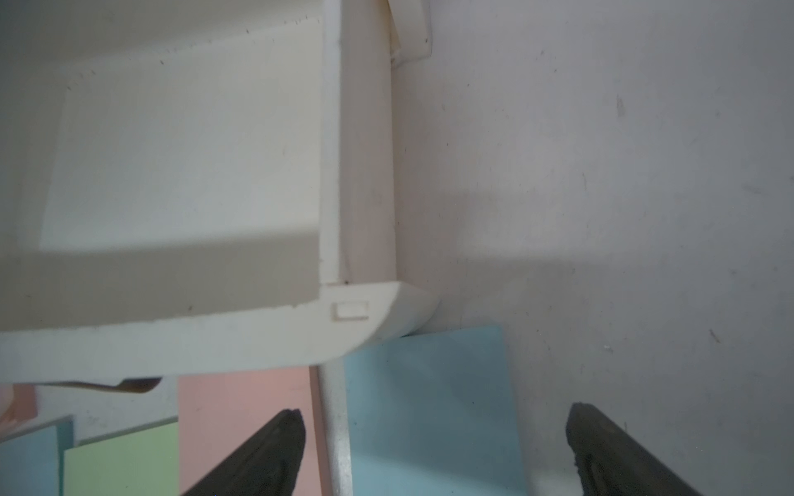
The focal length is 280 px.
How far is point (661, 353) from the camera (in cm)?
11.8
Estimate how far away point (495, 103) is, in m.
0.147
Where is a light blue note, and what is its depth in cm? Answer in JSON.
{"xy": [429, 385], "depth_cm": 13.0}
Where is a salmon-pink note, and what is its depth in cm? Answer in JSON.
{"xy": [245, 411], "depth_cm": 14.2}
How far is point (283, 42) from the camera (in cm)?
16.5
